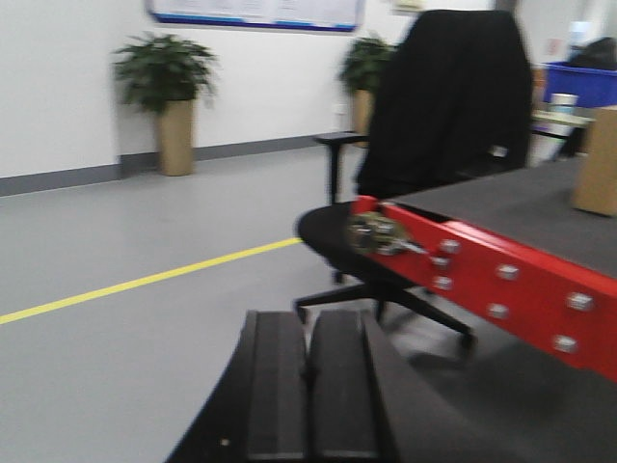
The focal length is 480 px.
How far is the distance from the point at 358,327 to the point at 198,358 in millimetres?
1607

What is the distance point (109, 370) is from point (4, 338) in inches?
17.17

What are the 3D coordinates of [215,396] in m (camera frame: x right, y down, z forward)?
(-0.017, 0.033, 0.087)

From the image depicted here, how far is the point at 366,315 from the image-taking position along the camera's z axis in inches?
4.46

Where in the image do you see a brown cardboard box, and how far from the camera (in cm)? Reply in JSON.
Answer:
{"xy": [595, 173], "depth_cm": 80.8}

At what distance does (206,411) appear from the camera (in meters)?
0.08

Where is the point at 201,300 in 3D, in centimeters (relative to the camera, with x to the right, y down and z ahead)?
(-43.8, 34.5, 193.8)

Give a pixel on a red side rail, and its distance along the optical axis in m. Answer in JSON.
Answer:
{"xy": [500, 279], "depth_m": 0.632}

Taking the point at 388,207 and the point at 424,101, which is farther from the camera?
the point at 424,101

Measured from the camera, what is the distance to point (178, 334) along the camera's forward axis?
5.640ft

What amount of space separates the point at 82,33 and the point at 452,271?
10.414 feet

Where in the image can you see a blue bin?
(582,83)

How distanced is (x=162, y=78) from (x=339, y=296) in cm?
229.9

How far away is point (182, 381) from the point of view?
1.50m

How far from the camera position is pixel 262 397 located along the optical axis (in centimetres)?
8.7

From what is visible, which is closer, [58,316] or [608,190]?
[608,190]

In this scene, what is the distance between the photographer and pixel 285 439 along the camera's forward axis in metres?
0.08

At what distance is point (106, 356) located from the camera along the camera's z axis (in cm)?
158.5

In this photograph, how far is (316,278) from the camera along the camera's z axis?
2.17m

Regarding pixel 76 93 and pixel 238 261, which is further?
pixel 76 93
